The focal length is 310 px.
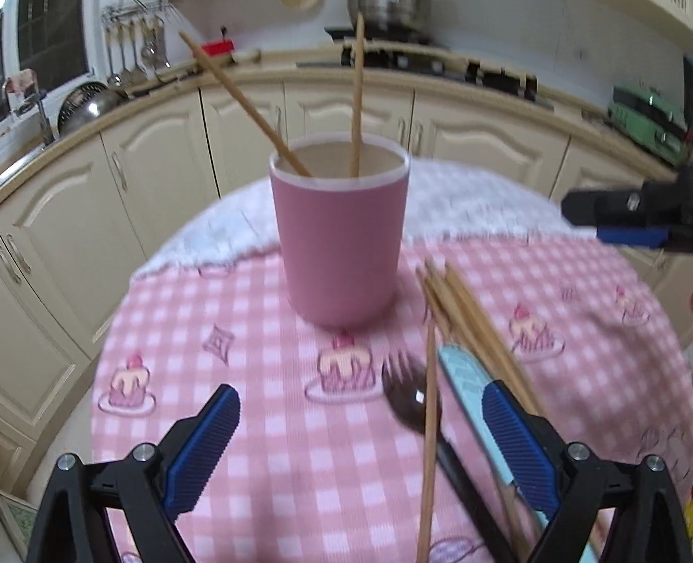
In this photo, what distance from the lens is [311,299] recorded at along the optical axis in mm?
203

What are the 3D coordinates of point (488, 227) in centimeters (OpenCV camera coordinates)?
(14.6, -5.7, 29.9)

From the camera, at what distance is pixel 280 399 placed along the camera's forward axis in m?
0.18

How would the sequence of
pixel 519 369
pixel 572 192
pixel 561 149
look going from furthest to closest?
pixel 561 149 > pixel 519 369 > pixel 572 192

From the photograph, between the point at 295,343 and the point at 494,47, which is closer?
the point at 295,343

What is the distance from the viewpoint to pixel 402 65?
722 mm

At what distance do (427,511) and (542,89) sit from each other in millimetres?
1362

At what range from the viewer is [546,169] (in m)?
0.64

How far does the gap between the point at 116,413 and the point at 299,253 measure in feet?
0.56

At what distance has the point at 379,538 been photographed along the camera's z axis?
11.9cm

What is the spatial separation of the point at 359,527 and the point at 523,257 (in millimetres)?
273

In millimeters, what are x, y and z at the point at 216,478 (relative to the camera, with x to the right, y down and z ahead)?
(-75, 109, 139)

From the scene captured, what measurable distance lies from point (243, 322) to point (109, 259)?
98.3 cm

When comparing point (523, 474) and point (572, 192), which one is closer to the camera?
point (523, 474)

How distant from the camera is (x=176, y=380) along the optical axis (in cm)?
18.4

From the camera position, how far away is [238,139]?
102.9cm

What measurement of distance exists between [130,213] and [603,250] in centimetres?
124.1

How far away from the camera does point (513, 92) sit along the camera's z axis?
67.4 cm

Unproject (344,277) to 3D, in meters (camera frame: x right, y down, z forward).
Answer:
(-0.001, -0.002, 0.184)

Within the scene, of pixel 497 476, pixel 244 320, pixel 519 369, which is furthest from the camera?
pixel 244 320

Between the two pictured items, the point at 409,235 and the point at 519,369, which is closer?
the point at 519,369

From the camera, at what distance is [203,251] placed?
0.28 metres

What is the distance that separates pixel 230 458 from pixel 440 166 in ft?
1.38
